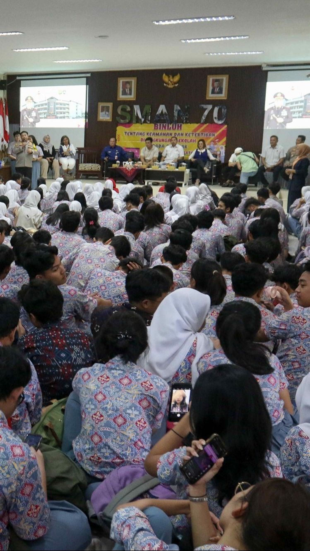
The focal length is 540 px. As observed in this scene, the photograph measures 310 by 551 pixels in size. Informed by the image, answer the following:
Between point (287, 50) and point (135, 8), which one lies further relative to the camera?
point (287, 50)

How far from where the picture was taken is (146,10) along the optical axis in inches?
301

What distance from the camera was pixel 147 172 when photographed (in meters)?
13.0

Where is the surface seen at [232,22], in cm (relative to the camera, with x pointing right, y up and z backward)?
(121, 394, -835)

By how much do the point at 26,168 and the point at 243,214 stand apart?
7653mm

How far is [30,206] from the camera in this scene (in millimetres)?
6953

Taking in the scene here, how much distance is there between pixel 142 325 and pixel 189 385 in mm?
293

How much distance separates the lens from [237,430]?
1320 millimetres

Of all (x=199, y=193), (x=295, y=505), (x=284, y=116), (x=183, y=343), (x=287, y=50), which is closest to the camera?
(x=295, y=505)

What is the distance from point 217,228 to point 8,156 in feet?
32.4

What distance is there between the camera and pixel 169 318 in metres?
2.29

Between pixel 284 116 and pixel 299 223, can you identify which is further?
pixel 284 116

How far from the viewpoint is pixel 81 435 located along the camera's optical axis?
72.5 inches

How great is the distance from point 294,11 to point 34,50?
6.30 m

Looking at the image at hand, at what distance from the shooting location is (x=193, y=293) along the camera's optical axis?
2.34 metres

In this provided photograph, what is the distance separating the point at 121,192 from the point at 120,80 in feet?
25.0

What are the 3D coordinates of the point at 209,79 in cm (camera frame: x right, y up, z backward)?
(142, 510, -1388)

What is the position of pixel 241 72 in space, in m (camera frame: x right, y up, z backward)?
(2.17, 5.11, -13.45)

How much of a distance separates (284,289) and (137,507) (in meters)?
2.20

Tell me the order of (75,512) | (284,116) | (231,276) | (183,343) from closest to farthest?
(75,512) → (183,343) → (231,276) → (284,116)

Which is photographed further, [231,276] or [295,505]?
[231,276]

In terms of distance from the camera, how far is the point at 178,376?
2.27m

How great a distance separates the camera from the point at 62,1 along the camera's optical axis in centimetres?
727
